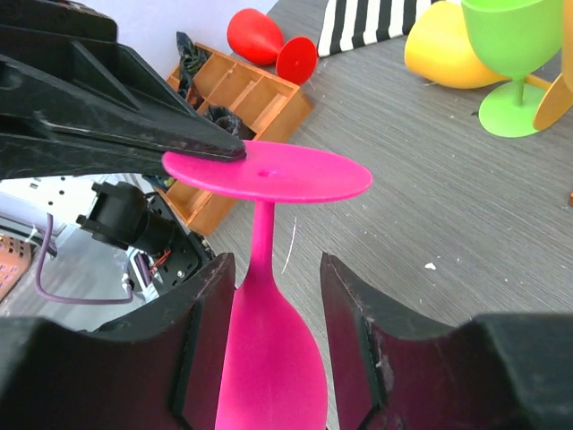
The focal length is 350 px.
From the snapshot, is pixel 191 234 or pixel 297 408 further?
pixel 191 234

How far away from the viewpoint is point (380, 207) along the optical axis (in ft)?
1.374

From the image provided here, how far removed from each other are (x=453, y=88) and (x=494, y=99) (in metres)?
0.054

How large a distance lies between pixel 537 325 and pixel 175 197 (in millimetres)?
574

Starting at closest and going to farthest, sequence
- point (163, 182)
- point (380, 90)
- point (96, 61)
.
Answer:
point (96, 61), point (380, 90), point (163, 182)

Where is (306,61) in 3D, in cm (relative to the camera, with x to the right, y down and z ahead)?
(3.9, -24.7, 55.0)

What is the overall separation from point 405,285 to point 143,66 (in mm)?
318

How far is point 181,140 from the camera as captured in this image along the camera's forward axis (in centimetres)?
12.9

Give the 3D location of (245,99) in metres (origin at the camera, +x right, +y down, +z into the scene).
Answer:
(-0.058, -0.190, 0.562)

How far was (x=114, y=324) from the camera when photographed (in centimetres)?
7.4

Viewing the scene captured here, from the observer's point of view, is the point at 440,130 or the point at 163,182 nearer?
the point at 440,130

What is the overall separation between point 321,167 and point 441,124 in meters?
0.349

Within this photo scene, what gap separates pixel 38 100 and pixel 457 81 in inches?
16.12

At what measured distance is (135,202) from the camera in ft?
1.600

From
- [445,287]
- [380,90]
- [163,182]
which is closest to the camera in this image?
[445,287]

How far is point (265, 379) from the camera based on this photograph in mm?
139

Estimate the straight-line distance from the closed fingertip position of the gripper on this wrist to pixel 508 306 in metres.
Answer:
0.273

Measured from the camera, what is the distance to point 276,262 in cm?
46.4

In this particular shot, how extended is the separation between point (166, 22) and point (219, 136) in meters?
0.666

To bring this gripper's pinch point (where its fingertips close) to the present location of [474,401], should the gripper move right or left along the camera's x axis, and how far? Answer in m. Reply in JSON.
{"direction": "right", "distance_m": 0.022}

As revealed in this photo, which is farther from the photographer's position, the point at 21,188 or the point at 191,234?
the point at 191,234

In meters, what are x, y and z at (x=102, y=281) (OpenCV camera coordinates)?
(-0.327, 0.114, 0.638)

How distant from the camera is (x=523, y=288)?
0.315m

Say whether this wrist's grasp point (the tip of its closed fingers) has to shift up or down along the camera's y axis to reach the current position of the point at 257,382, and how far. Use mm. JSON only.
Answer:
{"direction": "down", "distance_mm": 47}

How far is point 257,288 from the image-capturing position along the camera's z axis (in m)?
0.145

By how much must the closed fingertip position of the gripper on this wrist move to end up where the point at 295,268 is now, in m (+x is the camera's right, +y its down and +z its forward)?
(0.020, 0.044, 0.296)

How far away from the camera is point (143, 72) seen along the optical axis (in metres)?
0.156
